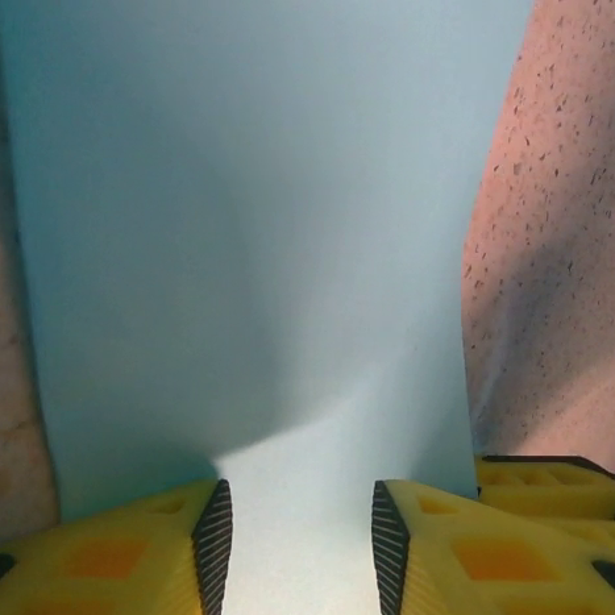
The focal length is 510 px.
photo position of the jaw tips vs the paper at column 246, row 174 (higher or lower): lower
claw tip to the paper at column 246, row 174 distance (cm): 5.8
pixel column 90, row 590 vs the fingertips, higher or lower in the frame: lower
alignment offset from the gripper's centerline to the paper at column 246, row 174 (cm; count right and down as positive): (-0.8, -5.7)
